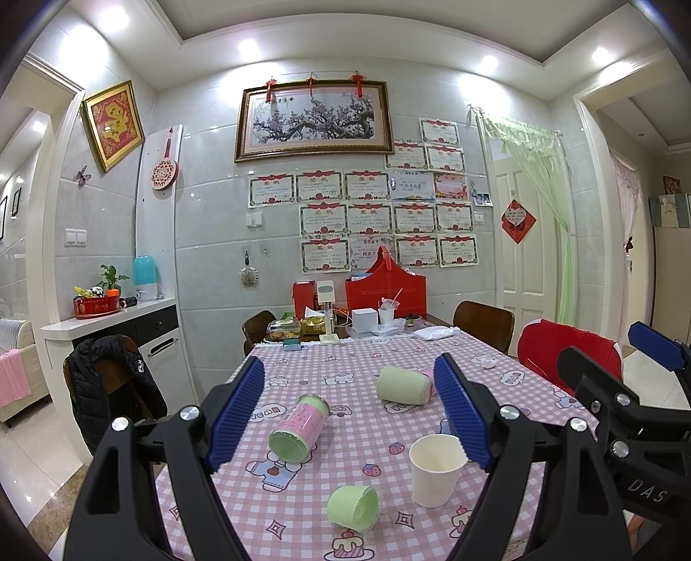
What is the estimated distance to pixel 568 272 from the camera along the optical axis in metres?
1.623

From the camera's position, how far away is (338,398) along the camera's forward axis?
571mm

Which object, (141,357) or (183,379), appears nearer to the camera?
(141,357)

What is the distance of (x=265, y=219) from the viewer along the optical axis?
4.729 ft

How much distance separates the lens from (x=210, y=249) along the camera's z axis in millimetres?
1430

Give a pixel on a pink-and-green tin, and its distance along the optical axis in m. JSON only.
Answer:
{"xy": [299, 429], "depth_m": 0.361}

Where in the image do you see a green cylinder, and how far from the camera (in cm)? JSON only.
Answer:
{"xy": [404, 385], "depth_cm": 50.4}

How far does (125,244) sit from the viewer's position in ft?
4.063

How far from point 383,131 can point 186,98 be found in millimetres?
1461

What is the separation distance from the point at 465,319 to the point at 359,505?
1.111 meters

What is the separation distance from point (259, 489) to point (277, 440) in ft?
0.287

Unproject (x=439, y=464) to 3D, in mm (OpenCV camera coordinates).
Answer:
(123, 236, 285)

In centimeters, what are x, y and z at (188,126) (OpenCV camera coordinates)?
(-108.4, -110.6, 132.7)

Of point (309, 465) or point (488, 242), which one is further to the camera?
point (488, 242)

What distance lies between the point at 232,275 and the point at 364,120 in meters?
1.242

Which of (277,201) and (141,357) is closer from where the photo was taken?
(141,357)

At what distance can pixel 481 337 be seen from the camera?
1.017m

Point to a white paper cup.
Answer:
(435, 469)

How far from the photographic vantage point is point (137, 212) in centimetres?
131.7

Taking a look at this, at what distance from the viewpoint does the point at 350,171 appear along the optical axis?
144.9 centimetres
